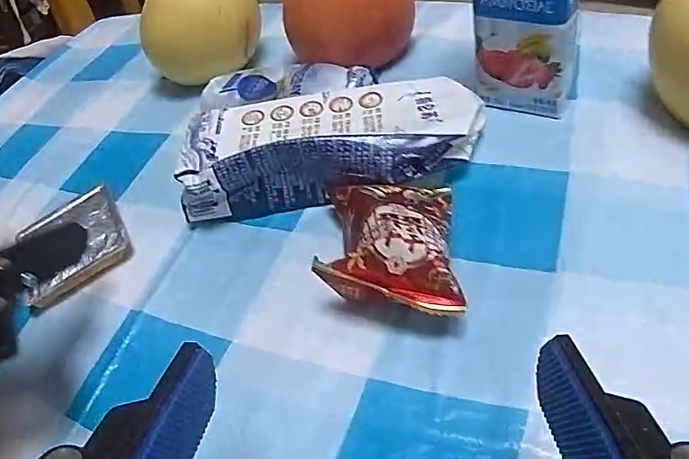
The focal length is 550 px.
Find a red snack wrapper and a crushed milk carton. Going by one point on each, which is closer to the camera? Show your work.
Red snack wrapper: at (397, 247), depth: about 18.7 cm
Crushed milk carton: at (325, 148), depth: about 22.6 cm
Comparison: 18.7 < 22.6
Closer: red snack wrapper
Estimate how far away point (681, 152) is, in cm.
23.0
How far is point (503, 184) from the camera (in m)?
0.24
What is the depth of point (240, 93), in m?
0.29
